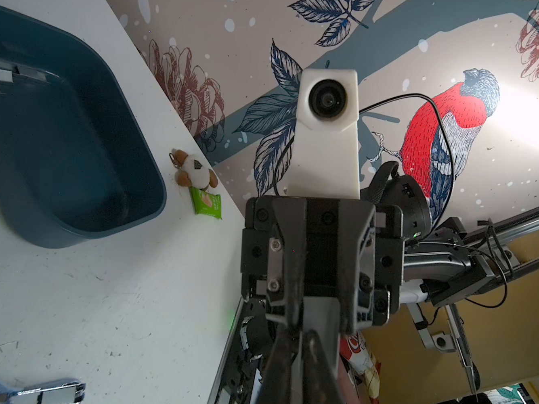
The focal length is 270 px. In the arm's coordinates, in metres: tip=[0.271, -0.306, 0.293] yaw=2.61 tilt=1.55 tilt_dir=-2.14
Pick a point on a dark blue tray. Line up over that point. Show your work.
Dark blue tray: at (51, 130)
Spot straight below the gripper: (293, 344)
Error right in the image: about -0.137 m
Error up in the image: about 0.276 m
Image right, in the arm's axes = (cos(yaw), sin(yaw)) = (cos(2.61), sin(2.61)) = (-0.862, 0.507)
Image up, in the arm's axes = (-sin(yaw), cos(yaw)) = (-0.507, -0.862)
Move = error right * image right + error up * image up = -0.137 * (-0.862, 0.507) + 0.276 * (-0.507, -0.862) = (-0.022, -0.307) m
Goal = tip + move = (0.271, -0.306) + (-0.022, -0.307) = (0.249, -0.613) m
Distance to move = sqrt((-0.022)^2 + (-0.307)^2) = 0.308 m
Lined up before moving (within 0.02 m)? 0.308 >= 0.02, so no
